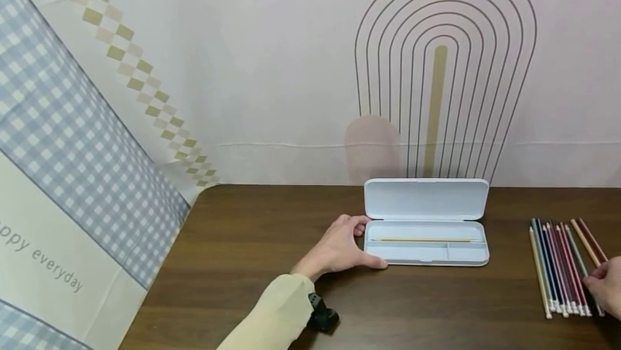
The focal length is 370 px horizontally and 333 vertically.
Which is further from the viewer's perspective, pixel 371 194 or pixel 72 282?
pixel 371 194

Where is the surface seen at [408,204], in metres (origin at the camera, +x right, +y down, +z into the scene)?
(0.169, 0.056, 0.616)

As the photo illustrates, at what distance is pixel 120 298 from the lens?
1.852 ft

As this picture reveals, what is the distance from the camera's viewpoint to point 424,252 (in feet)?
1.912

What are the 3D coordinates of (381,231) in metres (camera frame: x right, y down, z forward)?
(0.125, 0.109, 0.631)

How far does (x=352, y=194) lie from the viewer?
2.462ft

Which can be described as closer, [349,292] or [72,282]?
[72,282]

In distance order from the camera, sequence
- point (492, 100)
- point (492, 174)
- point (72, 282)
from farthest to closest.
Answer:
point (492, 174), point (492, 100), point (72, 282)

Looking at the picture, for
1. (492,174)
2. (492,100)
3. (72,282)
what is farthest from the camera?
(492,174)

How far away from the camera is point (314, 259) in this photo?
1.743ft

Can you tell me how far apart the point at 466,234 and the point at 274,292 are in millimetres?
333

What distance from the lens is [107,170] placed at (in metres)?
0.548

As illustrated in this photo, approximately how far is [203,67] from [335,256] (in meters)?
0.365

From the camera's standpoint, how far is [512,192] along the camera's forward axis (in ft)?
2.283

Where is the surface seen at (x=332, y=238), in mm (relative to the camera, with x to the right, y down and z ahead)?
(35, 109, 564)

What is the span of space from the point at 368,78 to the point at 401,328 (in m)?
0.410

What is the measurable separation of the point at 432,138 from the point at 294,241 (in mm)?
316

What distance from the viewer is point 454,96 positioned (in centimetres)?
55.9

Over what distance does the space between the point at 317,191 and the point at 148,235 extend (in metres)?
0.316

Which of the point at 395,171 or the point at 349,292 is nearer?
the point at 349,292

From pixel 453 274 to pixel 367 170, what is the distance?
265 millimetres

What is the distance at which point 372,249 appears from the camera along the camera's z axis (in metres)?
0.610

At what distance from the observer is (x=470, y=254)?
56.3 cm
